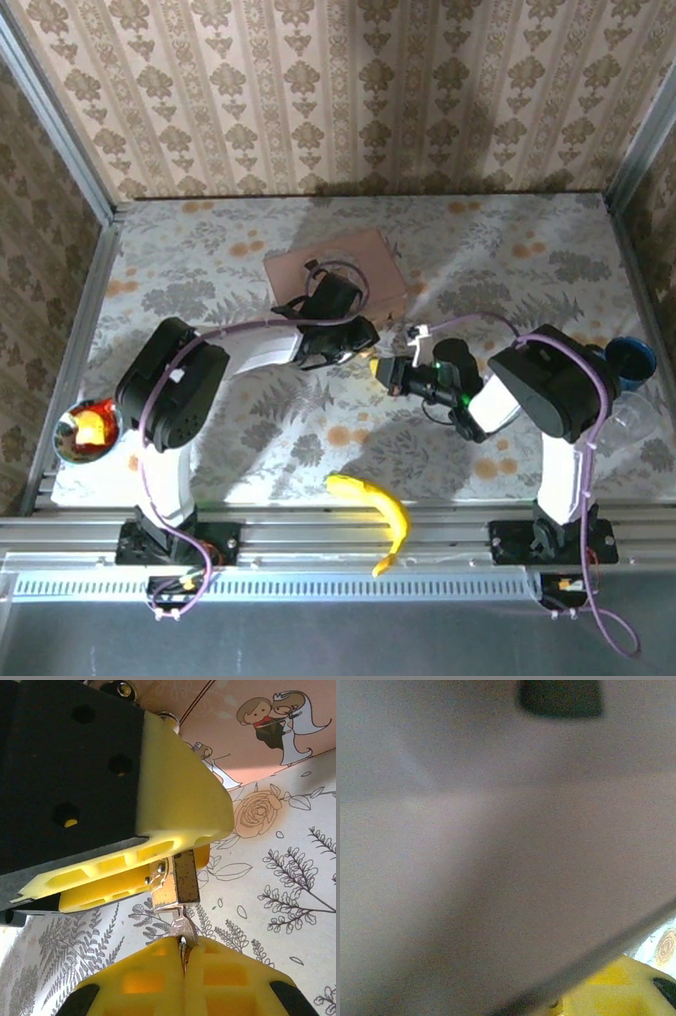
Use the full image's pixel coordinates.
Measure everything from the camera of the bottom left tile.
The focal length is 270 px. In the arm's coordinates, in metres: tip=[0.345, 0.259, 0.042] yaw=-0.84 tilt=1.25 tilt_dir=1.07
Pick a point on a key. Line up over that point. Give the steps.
Key: at (181, 926)
Where the gripper would land: (184, 952)
Error right in the image ~ 0.005 m
Error up in the image ~ 0.006 m
Image right, in the arm's axes = (cos(yaw), sin(yaw)) = (cos(-0.84), sin(-0.84)) = (0.667, -0.745)
Image up, in the arm's axes = (-sin(yaw), cos(yaw)) = (0.745, 0.667)
Move = error right * image right + error up * image up = 0.005 * (0.667, -0.745) + 0.006 * (0.745, 0.667) = (0.008, 0.000) m
Target = tip + move = (0.345, 0.259) + (0.008, 0.000) = (0.353, 0.259) m
Distance to move = sqrt(0.008**2 + 0.000**2) = 0.008 m
Already lined up (within 0.02 m)? 0.008 < 0.02, so yes
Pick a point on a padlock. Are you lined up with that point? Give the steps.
Padlock: at (180, 881)
Where the gripper would land: (184, 952)
Error right in the image ~ 0.016 m
Error up in the image ~ 0.014 m
Image right, in the arm's axes = (cos(yaw), sin(yaw)) = (cos(-0.84), sin(-0.84)) = (0.667, -0.745)
Image up, in the arm's axes = (-sin(yaw), cos(yaw)) = (0.745, 0.667)
Move = error right * image right + error up * image up = 0.016 * (0.667, -0.745) + 0.014 * (0.745, 0.667) = (0.021, -0.003) m
Target = tip + move = (0.345, 0.259) + (0.021, -0.003) = (0.366, 0.256) m
Distance to move = sqrt(0.021**2 + (-0.003)**2) = 0.021 m
Lined up (within 0.02 m)? 0.021 >= 0.02, so no
